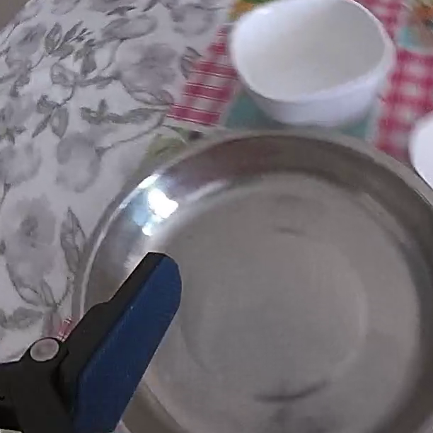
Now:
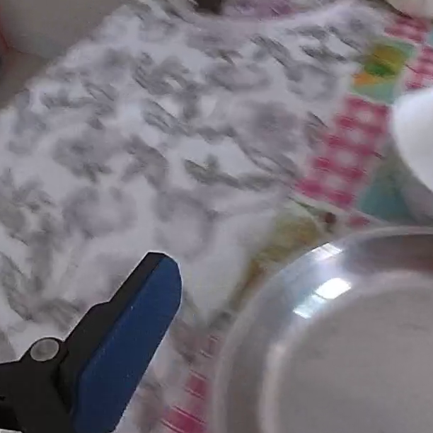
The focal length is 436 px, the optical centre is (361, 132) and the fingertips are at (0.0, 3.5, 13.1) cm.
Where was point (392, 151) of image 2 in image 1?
[235, 65]
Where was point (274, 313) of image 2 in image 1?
[127, 227]
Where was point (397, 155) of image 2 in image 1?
[237, 68]
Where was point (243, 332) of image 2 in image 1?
[100, 243]
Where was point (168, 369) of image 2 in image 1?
[64, 289]
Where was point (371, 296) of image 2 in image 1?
[218, 203]
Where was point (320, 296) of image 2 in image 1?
[173, 207]
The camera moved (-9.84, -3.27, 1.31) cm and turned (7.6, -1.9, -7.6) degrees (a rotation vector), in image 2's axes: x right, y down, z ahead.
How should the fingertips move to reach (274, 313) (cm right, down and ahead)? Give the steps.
Match in image 1: (127, 227)
Lens distortion: too large to triangulate
Estimated depth ~ 23.7 cm
Right of the camera ~ -5.1 cm
Down from the camera ~ 10.6 cm
Offset = (right, down, depth) - fingertips = (-5.1, 10.6, 23.7) - (0.0, 3.5, 13.1) = (-5.1, 7.1, 10.6) cm
Would closing now pinch that exact spot? no
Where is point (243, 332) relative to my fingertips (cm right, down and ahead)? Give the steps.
Match in image 1: (100, 243)
Lens distortion: too large to triangulate
Estimated depth ~ 21.6 cm
Right of the camera ~ -6.5 cm
Down from the camera ~ 11.0 cm
Offset = (right, down, depth) - fingertips = (-6.5, 11.0, 21.6) - (0.0, 3.5, 13.1) = (-6.5, 7.5, 8.5) cm
Would closing now pinch that exact spot? no
